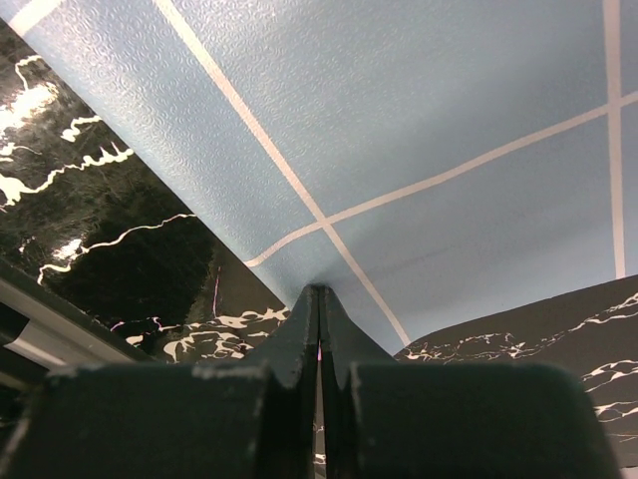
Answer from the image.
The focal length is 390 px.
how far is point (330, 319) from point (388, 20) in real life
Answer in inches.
2.9
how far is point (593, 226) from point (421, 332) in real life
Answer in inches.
3.0
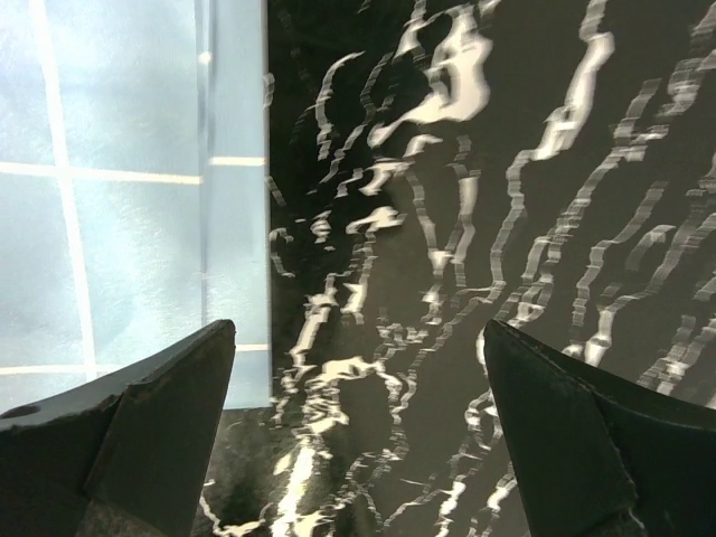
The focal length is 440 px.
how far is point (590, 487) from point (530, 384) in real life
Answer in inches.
1.2
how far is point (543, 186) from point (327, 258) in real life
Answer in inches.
4.0
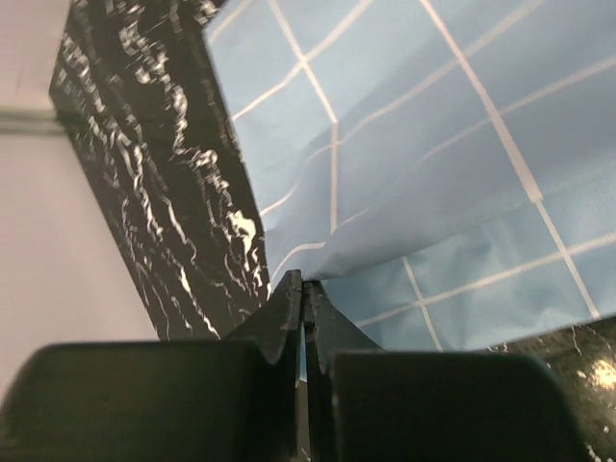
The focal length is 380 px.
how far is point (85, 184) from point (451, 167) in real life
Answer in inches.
21.1
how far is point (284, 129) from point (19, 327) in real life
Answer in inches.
16.3
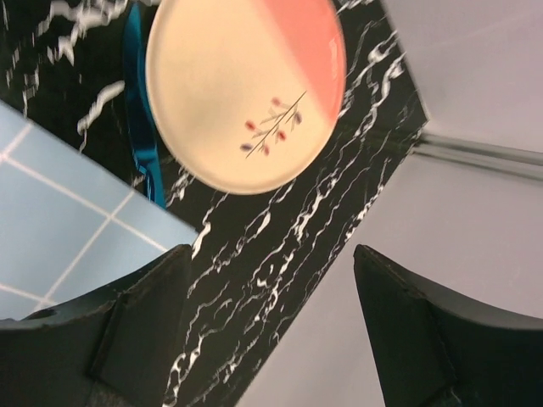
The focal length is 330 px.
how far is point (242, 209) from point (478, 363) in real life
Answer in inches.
11.9
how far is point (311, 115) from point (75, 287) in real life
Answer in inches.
10.8
